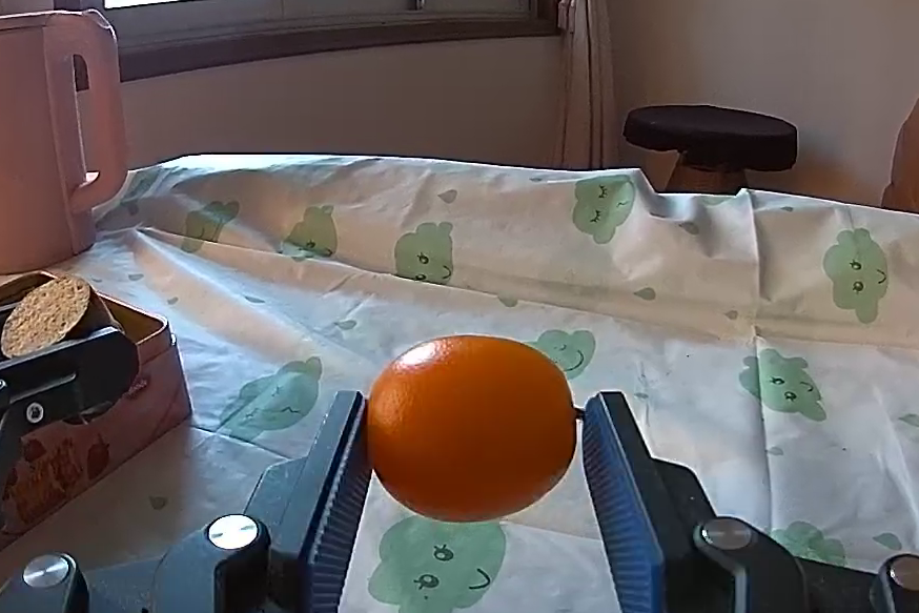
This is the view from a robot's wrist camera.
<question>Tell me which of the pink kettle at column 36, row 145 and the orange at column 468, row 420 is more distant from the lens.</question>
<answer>the pink kettle</answer>
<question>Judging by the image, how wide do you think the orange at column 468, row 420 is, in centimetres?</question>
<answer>4 cm</answer>
